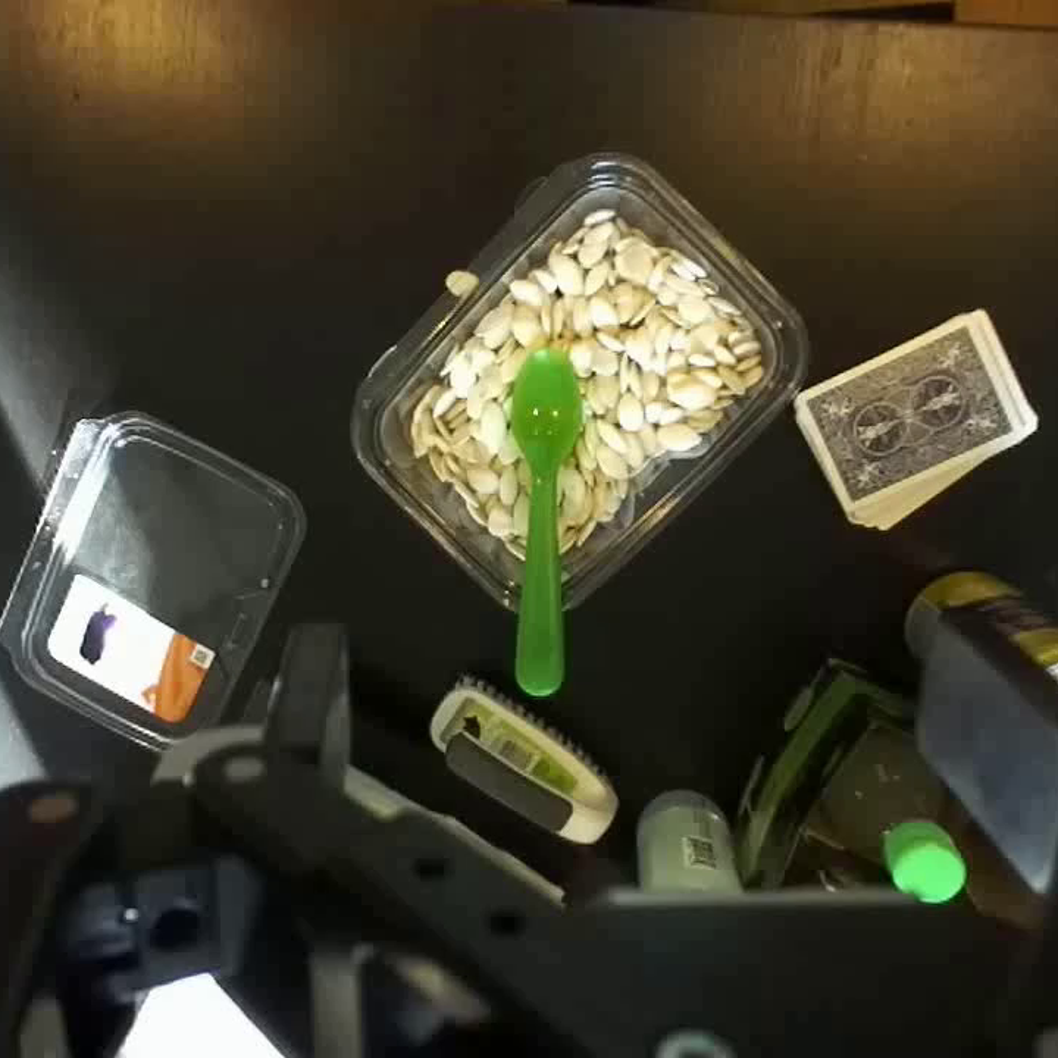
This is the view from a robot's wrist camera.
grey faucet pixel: can't see any grey faucet
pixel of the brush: <529, 756>
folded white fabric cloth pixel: not in frame
